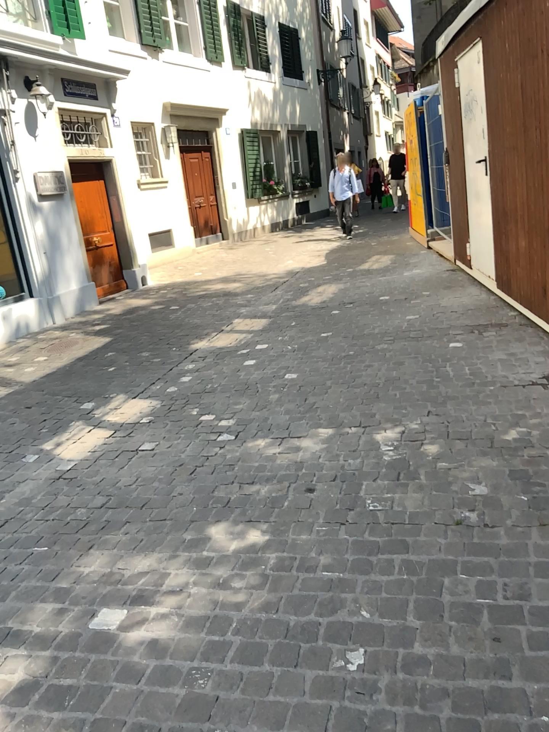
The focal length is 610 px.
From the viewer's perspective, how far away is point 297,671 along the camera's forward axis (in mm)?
1734

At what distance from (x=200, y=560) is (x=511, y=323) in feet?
11.3

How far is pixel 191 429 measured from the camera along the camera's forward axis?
12.2 feet

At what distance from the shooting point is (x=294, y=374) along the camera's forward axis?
4402mm

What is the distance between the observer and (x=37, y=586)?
2.36 meters

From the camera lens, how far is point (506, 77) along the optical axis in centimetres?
420

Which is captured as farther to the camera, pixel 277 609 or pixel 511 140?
pixel 511 140

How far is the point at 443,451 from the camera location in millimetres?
2885

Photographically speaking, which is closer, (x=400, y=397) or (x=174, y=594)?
(x=174, y=594)

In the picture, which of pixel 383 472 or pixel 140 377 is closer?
pixel 383 472

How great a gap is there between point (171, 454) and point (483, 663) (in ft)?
6.81

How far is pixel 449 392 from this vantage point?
3.61 m

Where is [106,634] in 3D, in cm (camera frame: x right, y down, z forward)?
(-56, 89, 202)

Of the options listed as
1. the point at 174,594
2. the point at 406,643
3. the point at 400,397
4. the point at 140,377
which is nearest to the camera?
the point at 406,643

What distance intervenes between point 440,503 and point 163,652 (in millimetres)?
1206

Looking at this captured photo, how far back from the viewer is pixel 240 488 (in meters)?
2.87

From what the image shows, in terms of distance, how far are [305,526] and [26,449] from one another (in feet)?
6.88

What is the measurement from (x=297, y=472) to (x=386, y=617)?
111 cm

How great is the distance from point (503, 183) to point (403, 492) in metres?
2.99

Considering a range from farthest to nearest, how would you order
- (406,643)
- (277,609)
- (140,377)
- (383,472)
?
(140,377) → (383,472) → (277,609) → (406,643)

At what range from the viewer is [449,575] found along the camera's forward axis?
203 centimetres

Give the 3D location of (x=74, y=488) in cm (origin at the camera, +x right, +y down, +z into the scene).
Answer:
(-103, 64, 314)

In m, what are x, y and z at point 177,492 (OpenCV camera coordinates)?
(-0.47, 0.61, 2.94)
